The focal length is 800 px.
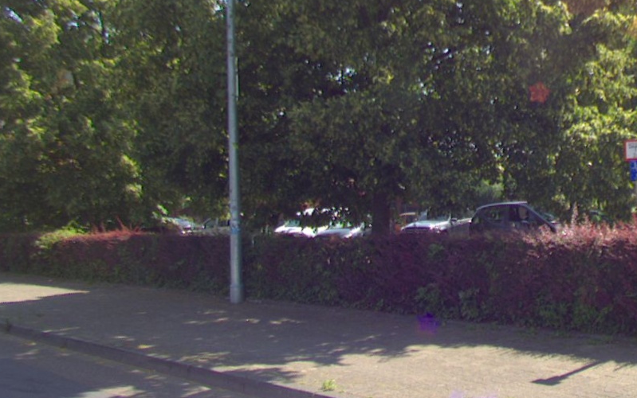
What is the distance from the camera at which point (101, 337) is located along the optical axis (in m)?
10.6

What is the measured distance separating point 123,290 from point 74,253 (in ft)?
8.70

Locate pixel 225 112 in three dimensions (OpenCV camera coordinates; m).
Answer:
(-1.52, -1.42, 14.06)

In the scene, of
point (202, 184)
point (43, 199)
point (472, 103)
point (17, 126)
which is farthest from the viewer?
point (43, 199)

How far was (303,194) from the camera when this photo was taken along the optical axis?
44.9 ft

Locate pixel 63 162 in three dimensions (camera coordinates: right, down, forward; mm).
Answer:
(-7104, -1018, 24626)

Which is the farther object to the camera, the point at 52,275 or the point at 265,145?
the point at 52,275

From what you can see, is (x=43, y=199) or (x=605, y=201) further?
(x=43, y=199)

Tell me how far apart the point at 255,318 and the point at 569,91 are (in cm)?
523

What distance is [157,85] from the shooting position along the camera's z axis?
14.7 m

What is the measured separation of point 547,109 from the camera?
1039 cm

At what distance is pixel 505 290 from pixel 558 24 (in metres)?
3.61

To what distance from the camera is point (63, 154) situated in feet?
79.5

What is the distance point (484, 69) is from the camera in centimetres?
1062

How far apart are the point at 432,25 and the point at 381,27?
54.8 inches

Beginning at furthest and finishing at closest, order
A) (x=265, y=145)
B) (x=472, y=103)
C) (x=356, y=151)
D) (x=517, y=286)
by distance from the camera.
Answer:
(x=265, y=145) → (x=356, y=151) → (x=472, y=103) → (x=517, y=286)

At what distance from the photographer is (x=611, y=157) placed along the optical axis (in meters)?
11.1

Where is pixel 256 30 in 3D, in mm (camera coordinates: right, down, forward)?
(-928, -2570, 12919)

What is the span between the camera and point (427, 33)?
9.90 metres

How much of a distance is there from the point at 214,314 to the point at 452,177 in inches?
158

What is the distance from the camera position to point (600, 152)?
11.2 meters

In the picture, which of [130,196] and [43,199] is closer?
[130,196]

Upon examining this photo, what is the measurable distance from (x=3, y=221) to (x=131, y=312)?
52.2ft
